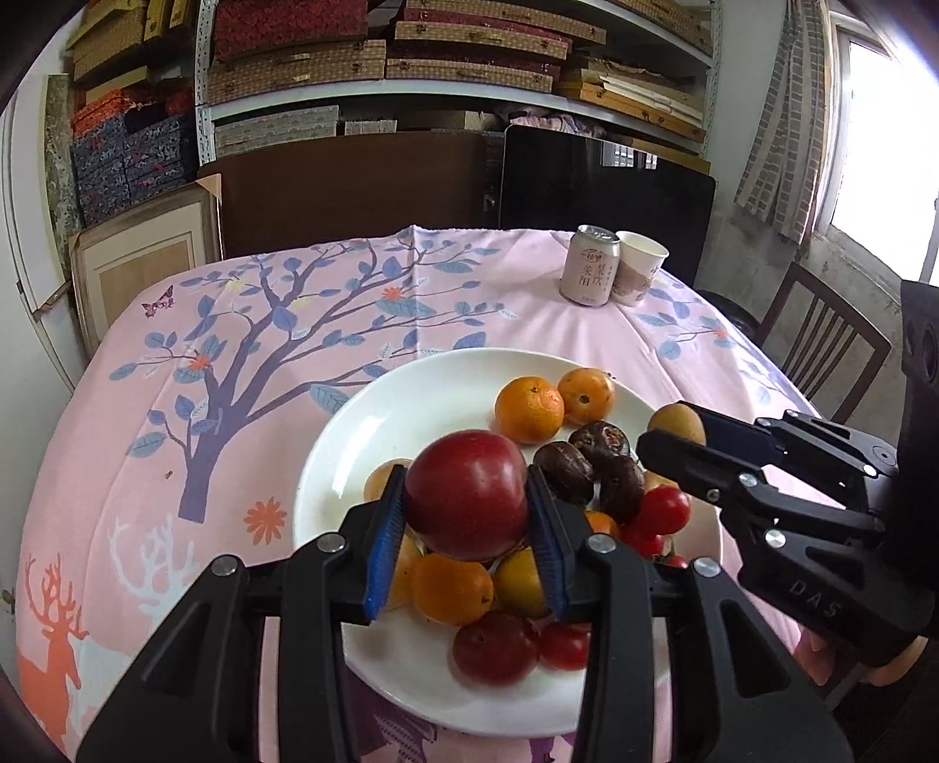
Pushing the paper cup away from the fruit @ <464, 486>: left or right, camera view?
right
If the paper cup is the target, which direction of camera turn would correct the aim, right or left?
right
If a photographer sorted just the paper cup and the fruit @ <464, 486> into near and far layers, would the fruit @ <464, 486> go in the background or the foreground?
the foreground
